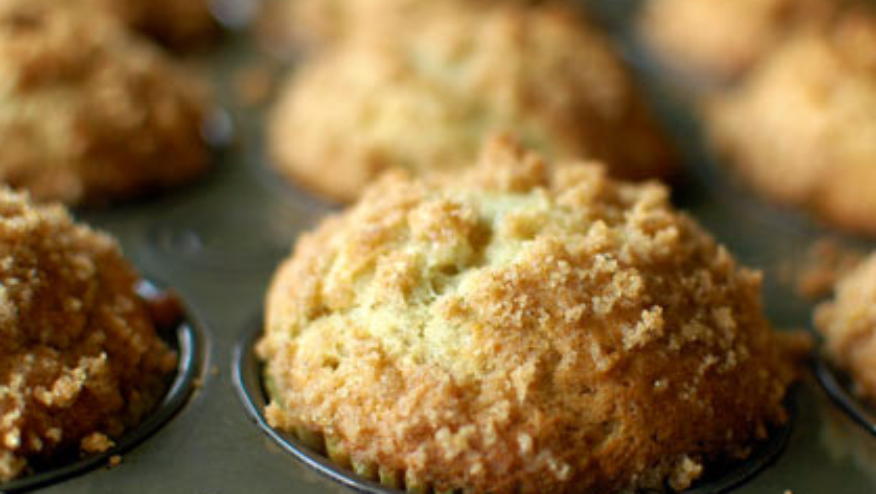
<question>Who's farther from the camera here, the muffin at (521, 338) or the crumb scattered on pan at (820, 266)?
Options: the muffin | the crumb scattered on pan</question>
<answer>the crumb scattered on pan</answer>
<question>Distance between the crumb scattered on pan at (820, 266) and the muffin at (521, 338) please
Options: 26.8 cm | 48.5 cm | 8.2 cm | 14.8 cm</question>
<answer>8.2 cm</answer>
